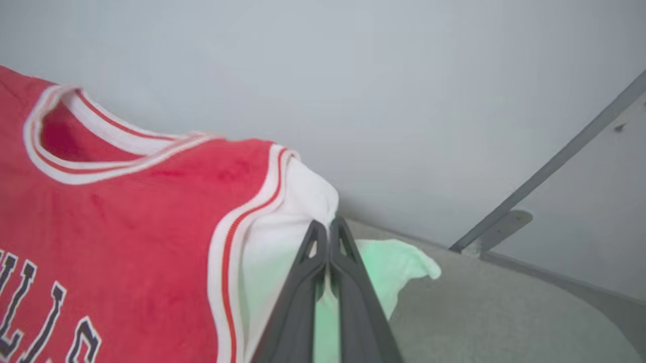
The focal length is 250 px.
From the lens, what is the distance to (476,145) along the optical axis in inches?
10.19

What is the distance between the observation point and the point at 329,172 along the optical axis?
0.35m
